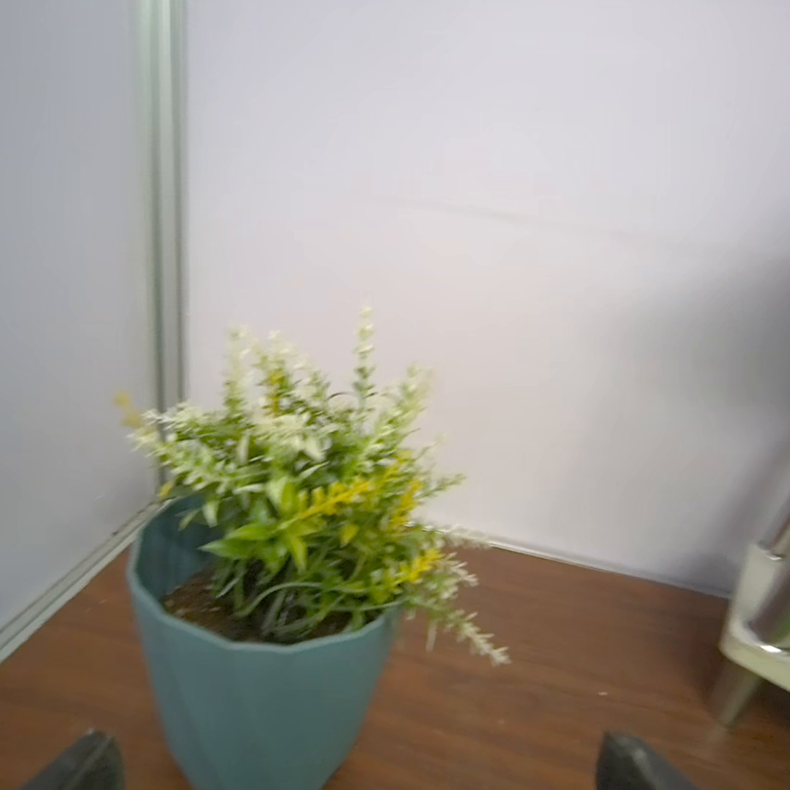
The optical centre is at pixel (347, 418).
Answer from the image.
Q1. Relative to the gripper's fingertips, what are the x, y and z of the potted plant? Camera axes x right, y down, z forward; units centimeters.
A1. [-4.3, 2.1, 9.5]

